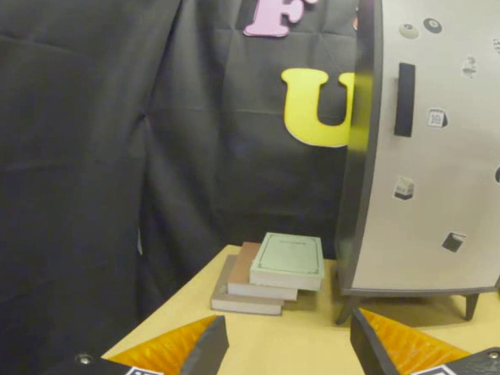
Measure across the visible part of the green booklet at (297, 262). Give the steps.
Real size ≈ 17.9 cm
Edges: (255, 258), (323, 265)
Size in the image = √((323 - 255)² + (265 - 258)²) = 68 px
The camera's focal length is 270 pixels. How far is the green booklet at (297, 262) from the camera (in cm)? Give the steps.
Distance from the camera = focal length × real size / size in the image = 270 × 17.9 / 68 = 71.1 cm
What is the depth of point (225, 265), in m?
0.786
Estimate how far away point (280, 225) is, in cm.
99.4
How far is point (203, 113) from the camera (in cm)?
92.2
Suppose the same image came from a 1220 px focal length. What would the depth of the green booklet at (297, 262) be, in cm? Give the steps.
Distance from the camera = focal length × real size / size in the image = 1220 × 17.9 / 68 = 321.1 cm
